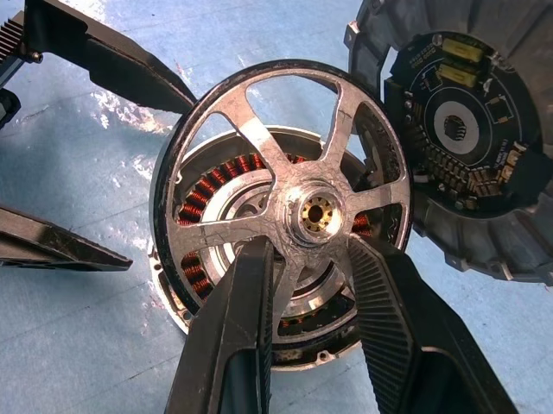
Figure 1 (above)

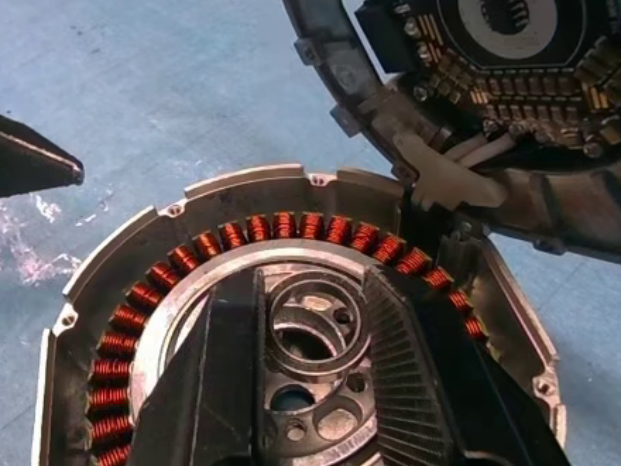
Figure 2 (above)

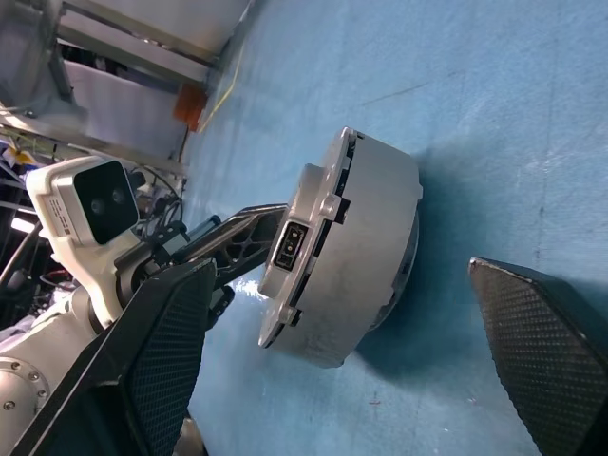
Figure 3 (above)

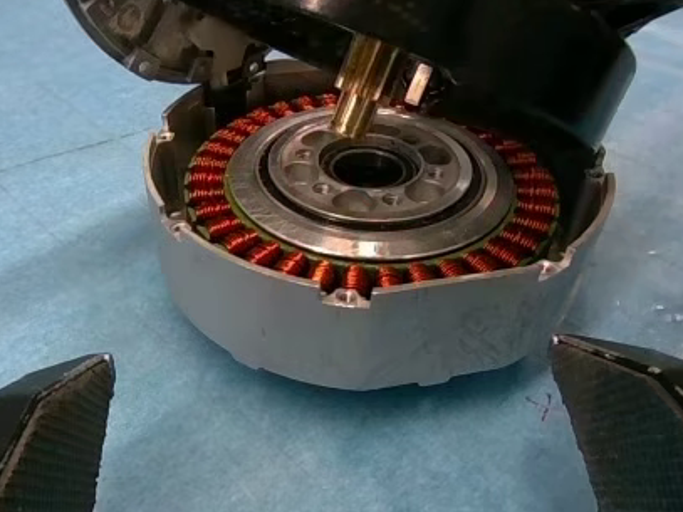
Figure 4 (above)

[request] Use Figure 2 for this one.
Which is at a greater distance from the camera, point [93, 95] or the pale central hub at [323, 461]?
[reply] That's point [93, 95].
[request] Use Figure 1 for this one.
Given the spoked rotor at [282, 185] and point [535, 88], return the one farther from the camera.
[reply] My answer is the spoked rotor at [282, 185].
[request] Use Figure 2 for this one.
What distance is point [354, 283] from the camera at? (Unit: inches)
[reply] Its depth is about 4.6 inches.
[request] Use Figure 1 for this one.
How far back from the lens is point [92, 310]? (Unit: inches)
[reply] I'd say 5.6 inches.
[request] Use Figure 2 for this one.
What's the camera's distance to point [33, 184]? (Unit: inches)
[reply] Approximately 5.5 inches.
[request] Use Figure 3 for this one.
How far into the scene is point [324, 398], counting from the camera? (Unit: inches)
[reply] Roughly 7.2 inches.
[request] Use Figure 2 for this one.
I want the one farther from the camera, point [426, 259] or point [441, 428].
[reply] Point [426, 259] sits farther back.
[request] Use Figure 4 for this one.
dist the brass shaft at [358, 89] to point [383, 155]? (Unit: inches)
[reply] About 1.1 inches apart.
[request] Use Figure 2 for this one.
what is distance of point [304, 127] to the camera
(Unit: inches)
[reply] 7.8 inches or so.
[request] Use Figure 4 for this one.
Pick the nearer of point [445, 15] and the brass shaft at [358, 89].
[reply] It looks like point [445, 15] is nearer.
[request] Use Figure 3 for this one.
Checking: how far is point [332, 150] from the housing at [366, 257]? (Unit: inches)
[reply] approx 1.6 inches
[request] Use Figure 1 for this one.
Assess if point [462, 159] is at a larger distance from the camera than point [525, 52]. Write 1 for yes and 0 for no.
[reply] 1
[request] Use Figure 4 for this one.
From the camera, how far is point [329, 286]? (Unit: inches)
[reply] 4.6 inches from the camera.
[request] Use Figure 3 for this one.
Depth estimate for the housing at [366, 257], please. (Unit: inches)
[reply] Somewhere near 4.5 inches.
